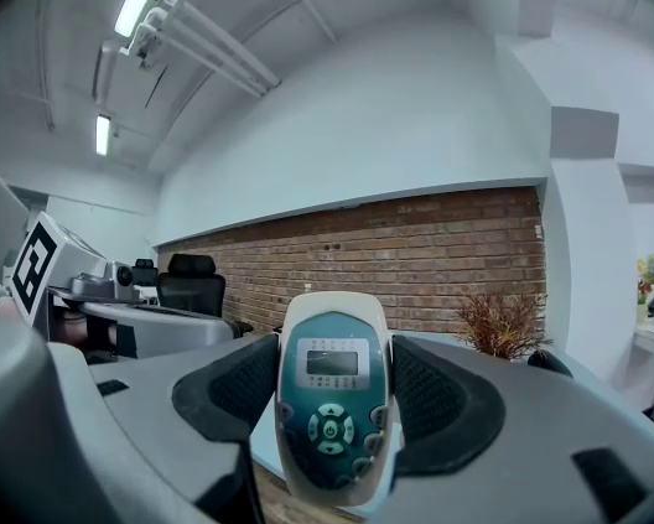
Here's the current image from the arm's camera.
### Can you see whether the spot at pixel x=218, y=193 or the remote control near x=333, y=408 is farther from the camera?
The spot at pixel x=218, y=193

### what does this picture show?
a gripper holding up a cream and teal remote-like device in an office with a brick wall.

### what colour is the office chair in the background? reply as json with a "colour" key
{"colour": "black"}

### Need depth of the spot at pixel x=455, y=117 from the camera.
About 0.64 m

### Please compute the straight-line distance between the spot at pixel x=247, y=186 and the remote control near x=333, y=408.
About 1.63 m

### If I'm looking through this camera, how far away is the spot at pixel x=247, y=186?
About 1.40 m

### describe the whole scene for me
a gripper with black textured pads is holding a handheld device with a small screen and buttons, seen through a wide-angle lens. behind it there's a brick wall with white wall above, plus a dried-looking plant on the right and desks and office chairs on the left. the ceiling is white with exposed pipes and bright lights.

